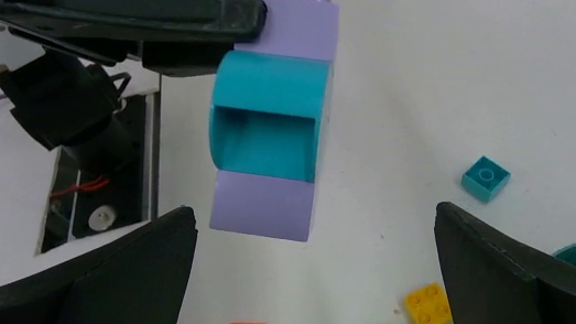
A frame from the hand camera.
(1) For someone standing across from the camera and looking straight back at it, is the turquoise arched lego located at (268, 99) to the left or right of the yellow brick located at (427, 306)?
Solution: right
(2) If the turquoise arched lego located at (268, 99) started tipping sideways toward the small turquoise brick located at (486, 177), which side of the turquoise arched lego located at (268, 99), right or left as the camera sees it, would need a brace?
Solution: right
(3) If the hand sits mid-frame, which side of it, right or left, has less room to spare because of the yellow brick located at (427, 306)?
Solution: right
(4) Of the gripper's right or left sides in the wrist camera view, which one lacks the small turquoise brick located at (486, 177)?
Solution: left
